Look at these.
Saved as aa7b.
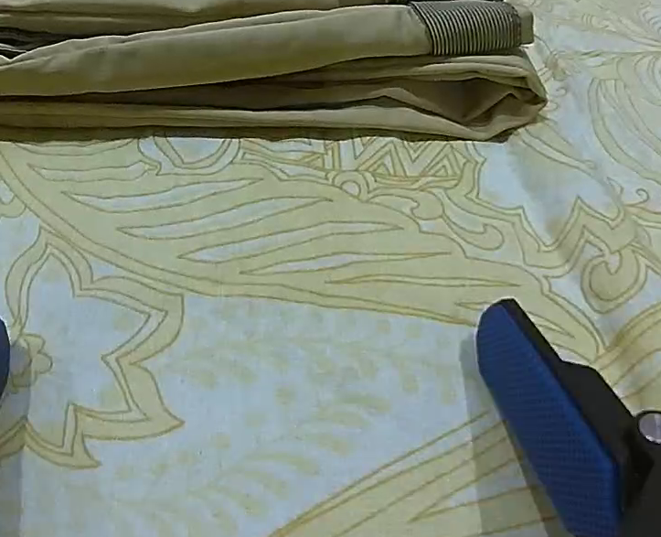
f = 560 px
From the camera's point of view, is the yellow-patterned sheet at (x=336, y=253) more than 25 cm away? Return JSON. {"value": false}
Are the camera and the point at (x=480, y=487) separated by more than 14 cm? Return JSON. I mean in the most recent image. {"value": false}
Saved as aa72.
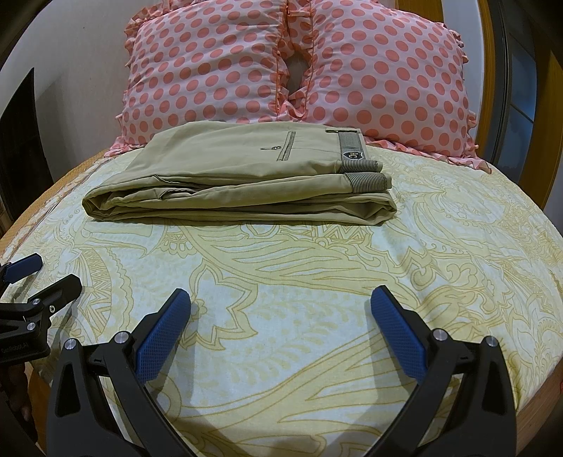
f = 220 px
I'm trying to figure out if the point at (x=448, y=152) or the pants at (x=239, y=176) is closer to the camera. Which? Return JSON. {"value": "pants at (x=239, y=176)"}
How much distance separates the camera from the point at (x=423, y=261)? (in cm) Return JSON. {"value_cm": 12.0}
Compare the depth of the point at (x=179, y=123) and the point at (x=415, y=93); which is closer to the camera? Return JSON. {"value": "point at (x=415, y=93)"}
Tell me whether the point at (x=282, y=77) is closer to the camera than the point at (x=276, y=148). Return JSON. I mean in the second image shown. {"value": false}
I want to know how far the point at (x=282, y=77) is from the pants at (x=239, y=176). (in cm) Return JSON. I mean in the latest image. {"value_cm": 37.4}
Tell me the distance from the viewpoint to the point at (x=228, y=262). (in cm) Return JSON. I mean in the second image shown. {"value_cm": 13.9}
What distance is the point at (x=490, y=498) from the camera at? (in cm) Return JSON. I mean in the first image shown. {"value_cm": 10.2}
